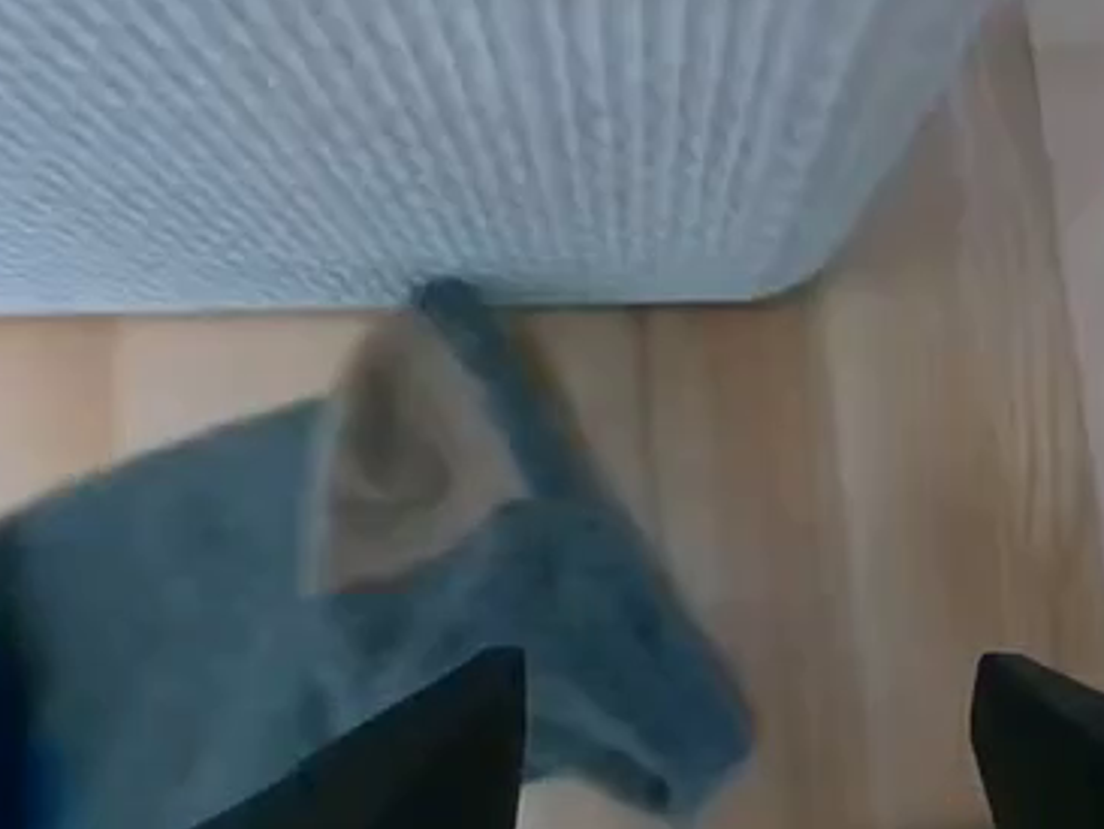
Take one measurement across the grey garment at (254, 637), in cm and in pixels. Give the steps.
Actual size ≈ 11.6 cm
Edges: (21, 664), (669, 590)
Size in the image = √((669 − 21)² + (664 − 590)²) = 652 px
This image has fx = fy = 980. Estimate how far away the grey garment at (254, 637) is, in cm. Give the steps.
Distance from the camera = focal length × actual size / size in the image = 980 × 11.6 / 652 = 17.4 cm
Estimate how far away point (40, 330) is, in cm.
18.1
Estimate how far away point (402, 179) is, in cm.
12.1
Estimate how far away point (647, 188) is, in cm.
12.7
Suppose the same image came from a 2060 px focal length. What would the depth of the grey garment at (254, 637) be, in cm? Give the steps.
Distance from the camera = focal length × actual size / size in the image = 2060 × 11.6 / 652 = 36.7 cm
